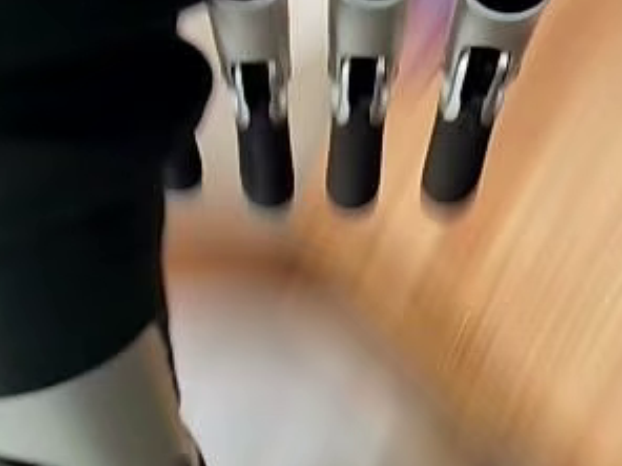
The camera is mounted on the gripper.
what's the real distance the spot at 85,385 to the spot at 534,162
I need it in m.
0.277 m

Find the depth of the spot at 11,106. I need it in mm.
48 mm

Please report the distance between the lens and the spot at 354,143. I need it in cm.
16.0 cm

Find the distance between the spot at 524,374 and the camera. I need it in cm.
27.7 cm

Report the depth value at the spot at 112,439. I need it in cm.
6.8 cm

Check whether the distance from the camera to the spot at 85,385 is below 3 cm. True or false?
False

